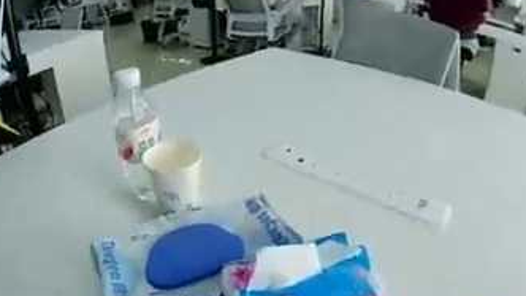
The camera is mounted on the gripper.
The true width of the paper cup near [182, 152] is 6 centimetres.
